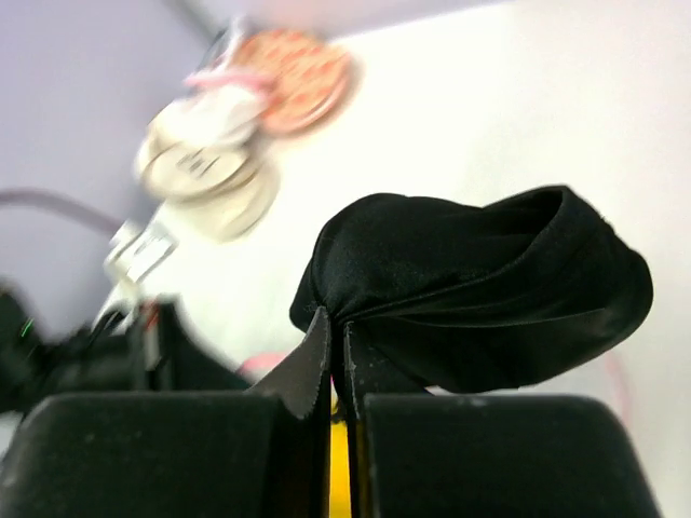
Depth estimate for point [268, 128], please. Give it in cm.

74.0 centimeters

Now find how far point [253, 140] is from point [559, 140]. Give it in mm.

485 millimeters

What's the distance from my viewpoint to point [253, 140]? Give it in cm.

73.0 centimeters

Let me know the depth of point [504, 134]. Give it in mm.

494 millimeters

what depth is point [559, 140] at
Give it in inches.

17.9 inches

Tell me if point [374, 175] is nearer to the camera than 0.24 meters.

no

